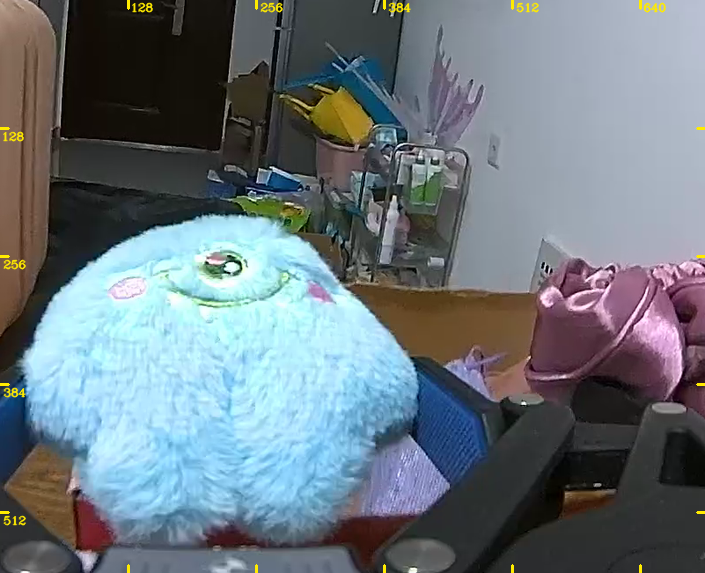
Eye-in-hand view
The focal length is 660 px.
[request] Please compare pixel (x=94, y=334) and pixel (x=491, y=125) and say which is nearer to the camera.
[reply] pixel (x=94, y=334)
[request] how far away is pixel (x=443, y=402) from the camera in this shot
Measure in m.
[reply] ~0.130 m
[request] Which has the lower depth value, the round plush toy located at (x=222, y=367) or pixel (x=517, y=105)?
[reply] the round plush toy located at (x=222, y=367)
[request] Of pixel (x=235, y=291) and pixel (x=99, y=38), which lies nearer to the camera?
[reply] pixel (x=235, y=291)
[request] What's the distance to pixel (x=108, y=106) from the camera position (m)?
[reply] ~4.339 m
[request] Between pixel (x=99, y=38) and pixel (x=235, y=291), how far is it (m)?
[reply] ~4.674 m
